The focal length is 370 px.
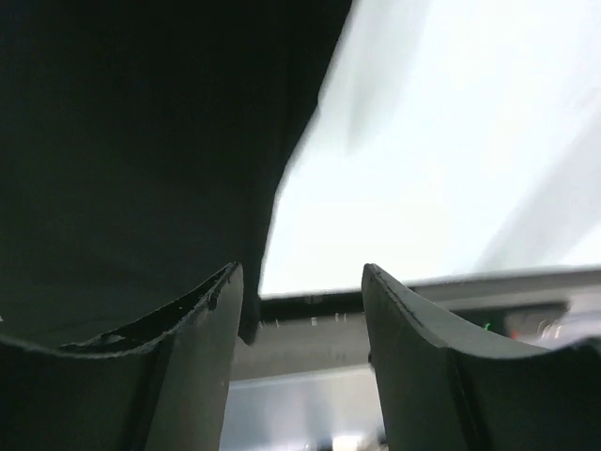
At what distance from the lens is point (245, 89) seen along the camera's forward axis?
15.7cm

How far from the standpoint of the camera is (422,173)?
0.219m

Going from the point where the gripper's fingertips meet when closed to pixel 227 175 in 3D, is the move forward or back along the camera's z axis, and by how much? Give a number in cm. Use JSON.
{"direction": "forward", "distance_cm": 4.0}

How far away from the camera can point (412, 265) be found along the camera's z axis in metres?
0.288

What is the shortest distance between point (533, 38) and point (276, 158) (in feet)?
0.436

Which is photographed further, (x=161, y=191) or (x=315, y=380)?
(x=315, y=380)

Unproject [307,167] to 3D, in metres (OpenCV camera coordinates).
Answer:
(0.001, -0.033, 0.204)

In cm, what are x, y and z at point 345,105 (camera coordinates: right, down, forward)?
(2.0, -6.0, 17.9)

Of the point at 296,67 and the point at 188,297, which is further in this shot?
the point at 296,67

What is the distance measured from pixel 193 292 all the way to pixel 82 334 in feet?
0.726

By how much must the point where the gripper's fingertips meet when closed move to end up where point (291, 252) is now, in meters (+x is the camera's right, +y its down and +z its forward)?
(-0.008, 0.000, 0.105)

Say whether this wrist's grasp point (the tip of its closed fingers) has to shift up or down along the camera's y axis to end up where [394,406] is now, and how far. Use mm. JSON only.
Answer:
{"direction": "down", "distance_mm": 29}

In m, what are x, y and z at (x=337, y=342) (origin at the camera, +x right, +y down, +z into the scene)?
(0.032, 0.111, 0.358)

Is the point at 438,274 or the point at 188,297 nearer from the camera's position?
the point at 188,297

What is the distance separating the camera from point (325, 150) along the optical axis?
0.197 metres

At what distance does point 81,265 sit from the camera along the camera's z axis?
220mm

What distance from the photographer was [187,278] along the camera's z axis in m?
0.248

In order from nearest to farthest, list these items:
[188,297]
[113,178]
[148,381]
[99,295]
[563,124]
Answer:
[148,381]
[188,297]
[113,178]
[563,124]
[99,295]

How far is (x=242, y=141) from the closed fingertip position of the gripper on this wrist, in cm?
7.0

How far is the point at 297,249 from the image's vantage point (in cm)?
25.4

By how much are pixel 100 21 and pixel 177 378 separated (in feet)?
0.424

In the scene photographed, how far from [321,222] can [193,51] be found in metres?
0.127

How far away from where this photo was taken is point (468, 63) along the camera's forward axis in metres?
0.172

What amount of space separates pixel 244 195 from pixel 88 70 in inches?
3.55

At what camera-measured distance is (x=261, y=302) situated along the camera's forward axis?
0.965ft

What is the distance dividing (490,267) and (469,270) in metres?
0.019

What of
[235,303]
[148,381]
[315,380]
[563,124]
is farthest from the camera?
[315,380]
